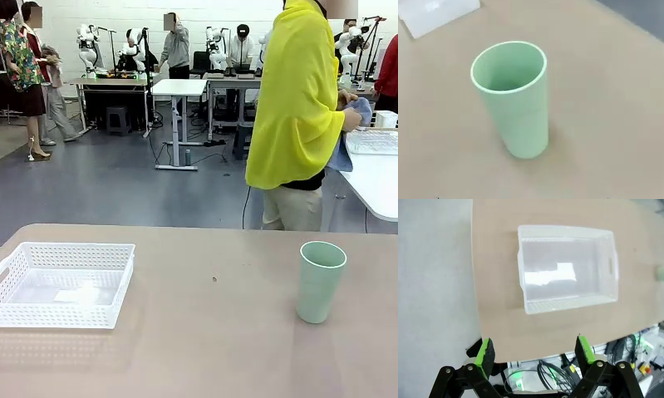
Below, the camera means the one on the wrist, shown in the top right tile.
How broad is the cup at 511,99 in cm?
About 7.7 cm
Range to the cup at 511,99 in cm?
About 30.5 cm
